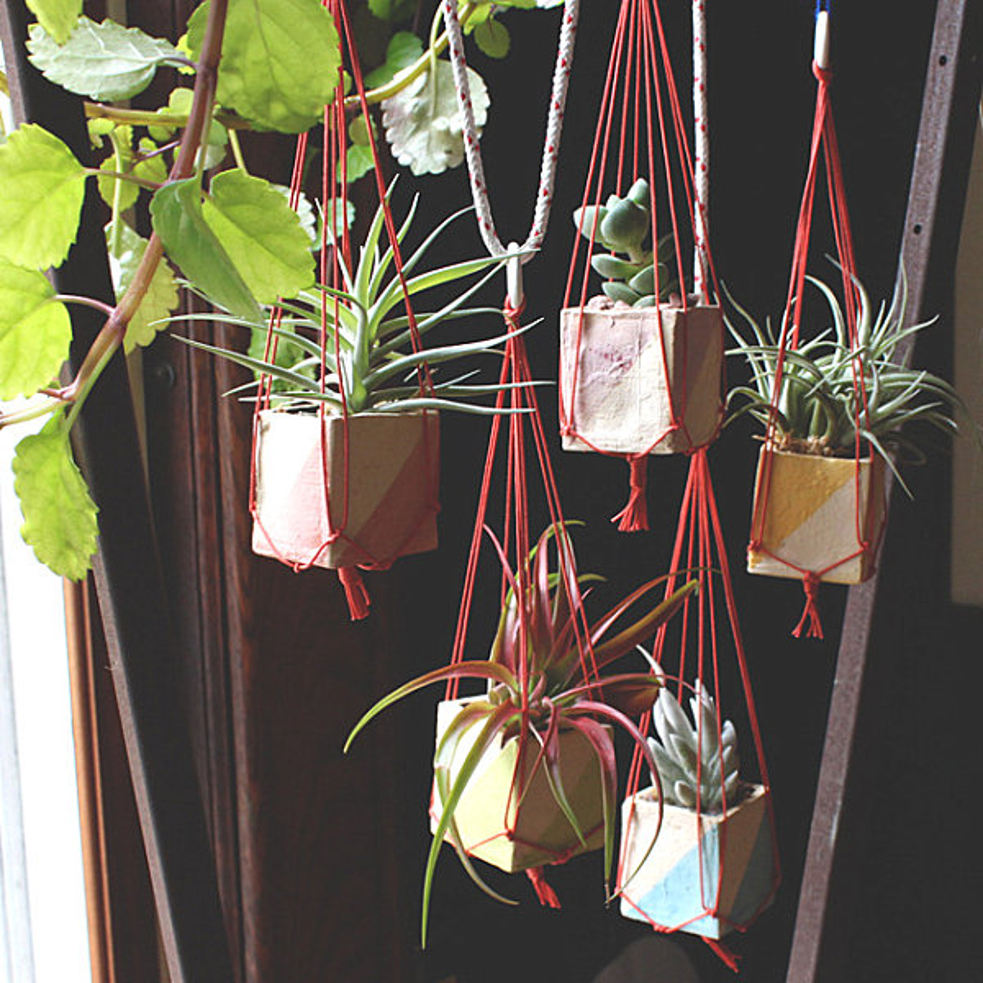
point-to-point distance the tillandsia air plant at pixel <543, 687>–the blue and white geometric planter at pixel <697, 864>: 95 mm.
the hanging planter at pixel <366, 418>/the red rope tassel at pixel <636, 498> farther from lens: The red rope tassel.
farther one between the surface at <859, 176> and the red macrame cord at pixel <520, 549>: The surface at <859, 176>.
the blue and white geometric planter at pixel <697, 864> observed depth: 632 mm.
